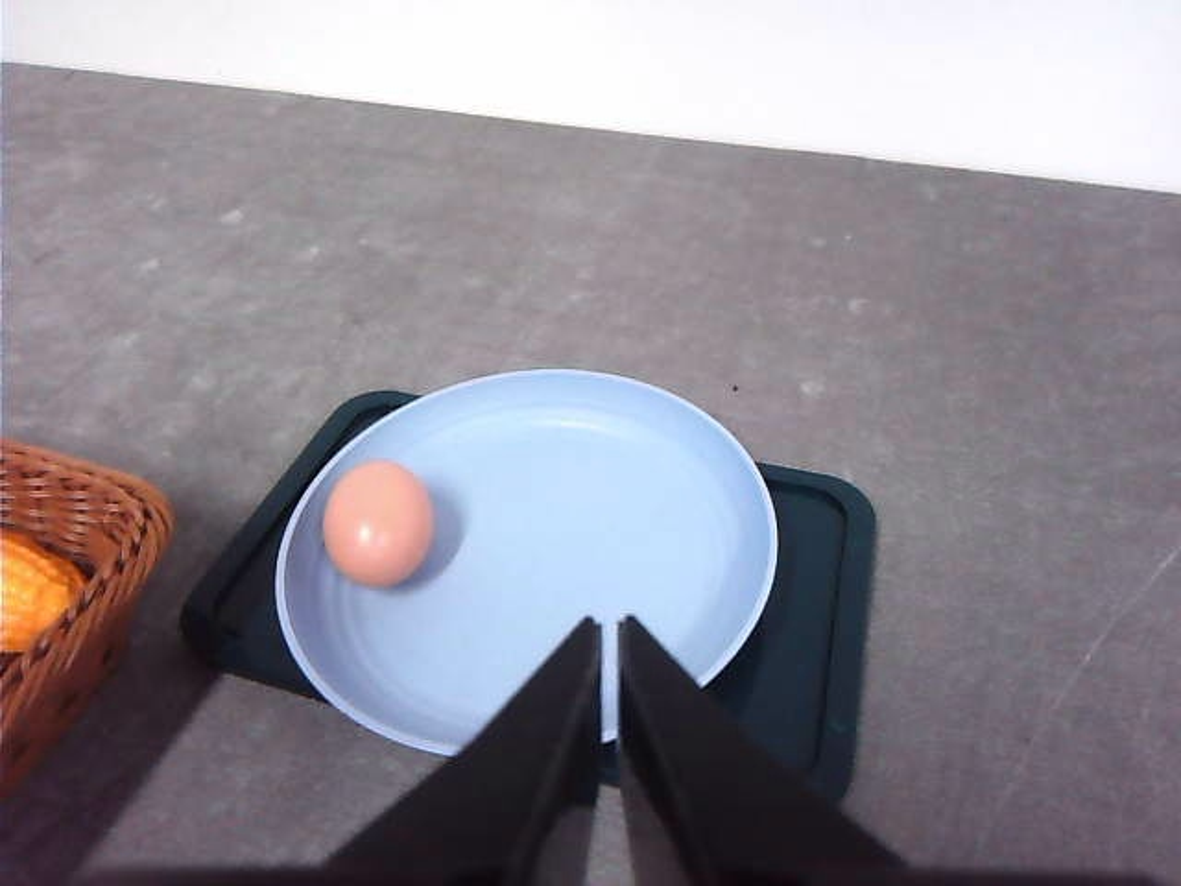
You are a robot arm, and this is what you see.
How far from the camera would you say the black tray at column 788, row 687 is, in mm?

~314 millimeters

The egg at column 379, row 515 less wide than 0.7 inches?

no

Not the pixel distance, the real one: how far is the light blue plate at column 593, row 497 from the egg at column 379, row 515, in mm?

~97 millimeters

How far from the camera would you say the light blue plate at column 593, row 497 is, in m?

~0.375 meters

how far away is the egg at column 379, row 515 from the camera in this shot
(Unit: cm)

~32.5 centimeters

